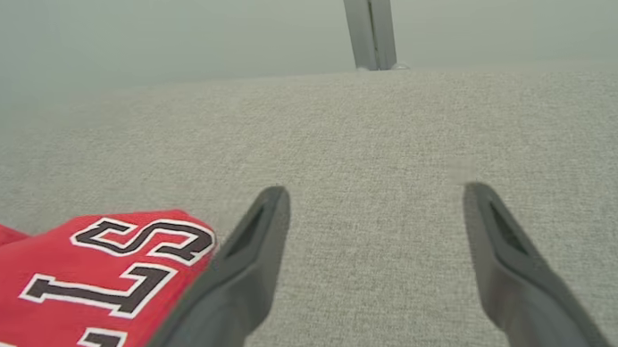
distance camera to the spot at pixel (554, 304) ... 70 mm
camera distance the spot at pixel (35, 89) minus the spot at pixel (205, 314) ... 934 mm
farther from lens, the spot at pixel (217, 309) or the spot at pixel (502, 164) ... The spot at pixel (502, 164)
the spot at pixel (156, 208) camera distance ... 310 mm
d(the spot at pixel (156, 208), the spot at pixel (554, 304)) ... 278 mm
